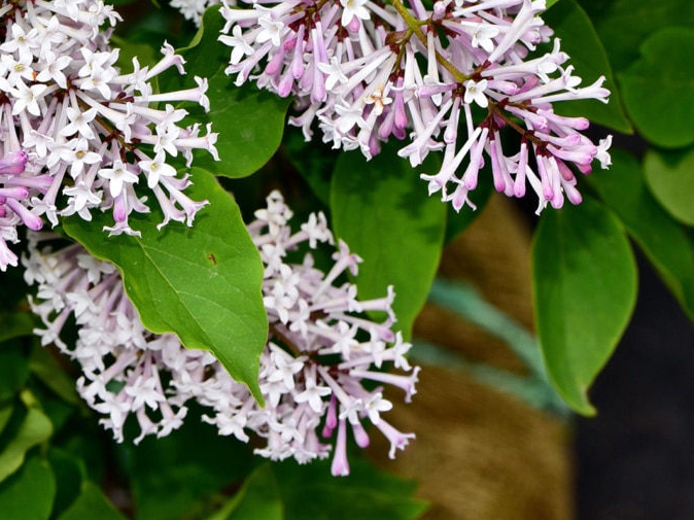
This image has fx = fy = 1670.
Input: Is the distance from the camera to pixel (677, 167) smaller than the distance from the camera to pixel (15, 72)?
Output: no
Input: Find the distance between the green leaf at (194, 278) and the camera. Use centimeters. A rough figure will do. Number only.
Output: 41
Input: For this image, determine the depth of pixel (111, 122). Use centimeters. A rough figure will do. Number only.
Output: 39
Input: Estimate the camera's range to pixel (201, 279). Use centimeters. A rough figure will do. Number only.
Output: 41
